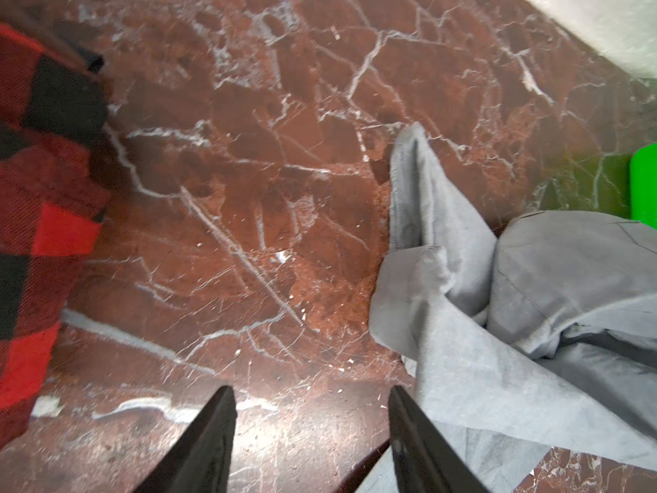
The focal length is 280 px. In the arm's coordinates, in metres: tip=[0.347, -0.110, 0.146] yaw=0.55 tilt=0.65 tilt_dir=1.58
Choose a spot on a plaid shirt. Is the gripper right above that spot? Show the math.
Plaid shirt: at (11, 111)
Going straight down, the gripper lands at: (246, 328)
Offset right in the picture ≈ -0.125 m
Offset up in the picture ≈ 0.117 m
Picture right, in the arm's axes = (cos(yaw), sin(yaw)) = (cos(0.55), sin(0.55)) = (0.853, 0.523)
Picture up, in the arm's axes = (-sin(yaw), cos(yaw)) = (-0.523, 0.853)
Move = offset right · picture right + offset up · picture up = -0.125 · (0.853, 0.523) + 0.117 · (-0.523, 0.853) = (-0.168, 0.034) m
Target = tip + move = (0.347, -0.110) + (-0.168, 0.034) = (0.179, -0.076) m
Distance to move = √((-0.168)² + 0.034²) = 0.171 m
Lined up (within 0.02 m)? 0.171 ≥ 0.02, so no
